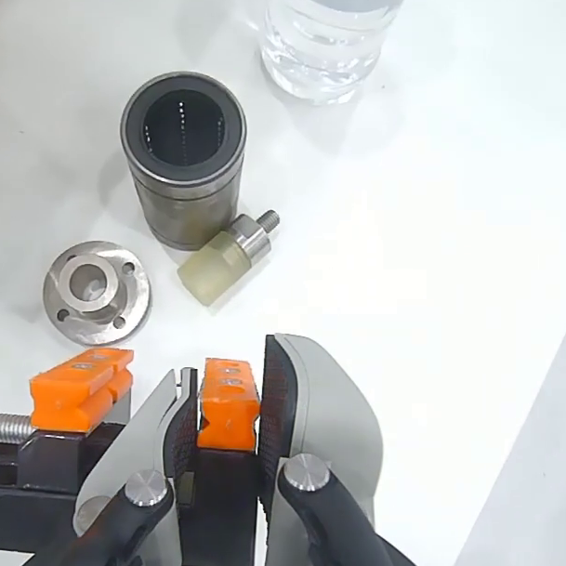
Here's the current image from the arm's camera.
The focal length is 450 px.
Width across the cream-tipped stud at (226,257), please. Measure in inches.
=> About 1.0 in
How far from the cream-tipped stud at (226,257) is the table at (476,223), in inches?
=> About 6.1 in
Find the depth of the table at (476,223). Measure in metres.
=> About 0.263 m
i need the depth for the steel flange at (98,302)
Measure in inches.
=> About 8.7 in
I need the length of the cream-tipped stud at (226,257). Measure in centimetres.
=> About 6.3 cm
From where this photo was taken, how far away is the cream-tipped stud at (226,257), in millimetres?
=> About 231 mm
